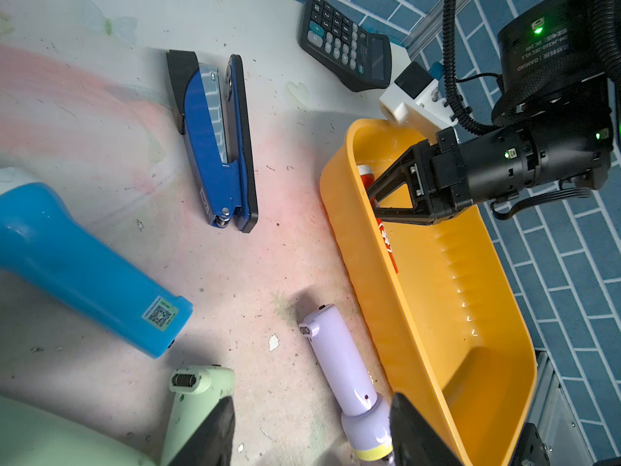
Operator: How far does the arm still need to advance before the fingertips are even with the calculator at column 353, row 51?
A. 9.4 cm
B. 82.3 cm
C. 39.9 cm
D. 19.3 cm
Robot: C
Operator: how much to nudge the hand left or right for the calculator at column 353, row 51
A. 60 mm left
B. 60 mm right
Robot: B
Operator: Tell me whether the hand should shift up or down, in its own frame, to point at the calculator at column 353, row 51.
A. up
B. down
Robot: A
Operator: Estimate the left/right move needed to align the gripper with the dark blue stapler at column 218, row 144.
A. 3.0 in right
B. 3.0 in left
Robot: B
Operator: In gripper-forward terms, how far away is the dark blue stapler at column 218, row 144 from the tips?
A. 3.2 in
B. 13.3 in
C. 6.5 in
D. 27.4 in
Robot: C
